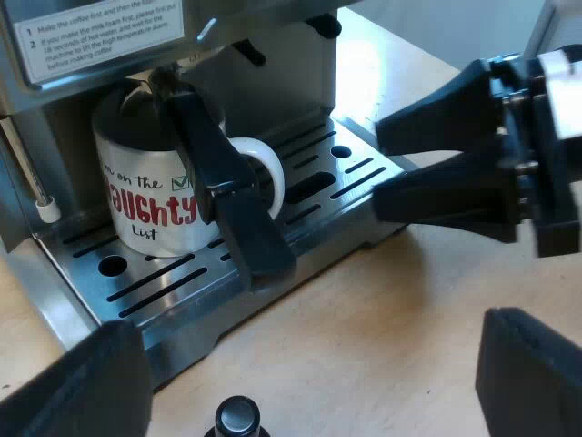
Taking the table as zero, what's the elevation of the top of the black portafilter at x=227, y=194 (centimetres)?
Approximately 20 cm.

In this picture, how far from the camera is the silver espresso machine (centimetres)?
Approximately 44 cm.

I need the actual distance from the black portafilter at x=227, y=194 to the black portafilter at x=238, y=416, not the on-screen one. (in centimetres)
Approximately 13 cm.

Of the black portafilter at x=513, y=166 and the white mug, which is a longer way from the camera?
The white mug.

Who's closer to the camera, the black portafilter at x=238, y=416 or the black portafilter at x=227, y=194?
The black portafilter at x=227, y=194.

